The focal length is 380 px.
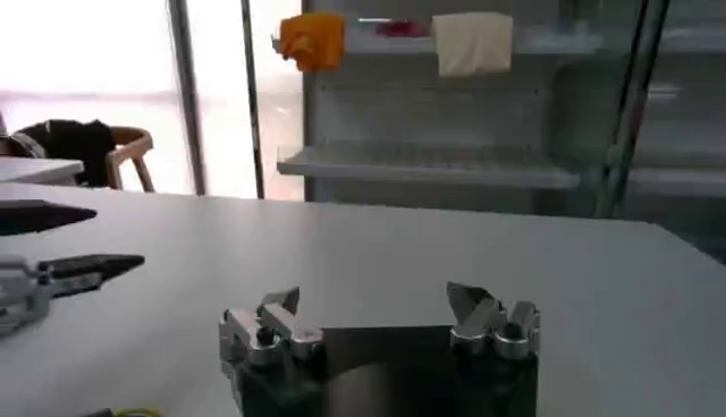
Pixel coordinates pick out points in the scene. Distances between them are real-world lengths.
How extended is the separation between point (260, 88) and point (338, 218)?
1372mm

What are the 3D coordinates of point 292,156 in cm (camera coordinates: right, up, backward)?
(-25.1, 19.7, -125.6)

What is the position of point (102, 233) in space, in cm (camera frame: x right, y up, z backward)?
(-35.9, -2.5, -50.5)

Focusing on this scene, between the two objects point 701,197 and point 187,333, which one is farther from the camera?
point 701,197

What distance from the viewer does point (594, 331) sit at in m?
0.316

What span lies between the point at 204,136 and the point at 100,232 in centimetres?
150.6

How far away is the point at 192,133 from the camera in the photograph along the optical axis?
6.141ft

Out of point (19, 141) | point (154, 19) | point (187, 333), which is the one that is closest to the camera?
point (187, 333)

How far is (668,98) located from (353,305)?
1.457m

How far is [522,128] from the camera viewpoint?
137.7 centimetres

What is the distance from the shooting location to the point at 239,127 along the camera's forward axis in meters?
1.826

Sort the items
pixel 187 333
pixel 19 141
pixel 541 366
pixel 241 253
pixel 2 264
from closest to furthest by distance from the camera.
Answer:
pixel 2 264 < pixel 541 366 < pixel 187 333 < pixel 241 253 < pixel 19 141

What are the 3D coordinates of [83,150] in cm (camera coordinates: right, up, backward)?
(-130.3, 30.2, -170.5)

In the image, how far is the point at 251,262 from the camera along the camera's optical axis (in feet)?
1.404

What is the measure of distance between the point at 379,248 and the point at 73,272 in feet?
0.999

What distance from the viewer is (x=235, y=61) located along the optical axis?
1724 millimetres

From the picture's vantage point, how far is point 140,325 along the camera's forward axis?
1.046 ft

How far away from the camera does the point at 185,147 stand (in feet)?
6.349

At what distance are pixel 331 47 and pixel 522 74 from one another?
2.300 ft

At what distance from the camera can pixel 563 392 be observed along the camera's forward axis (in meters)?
0.255

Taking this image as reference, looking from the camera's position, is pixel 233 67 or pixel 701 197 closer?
pixel 701 197

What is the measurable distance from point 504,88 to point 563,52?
1.170ft

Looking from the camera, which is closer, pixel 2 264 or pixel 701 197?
pixel 2 264
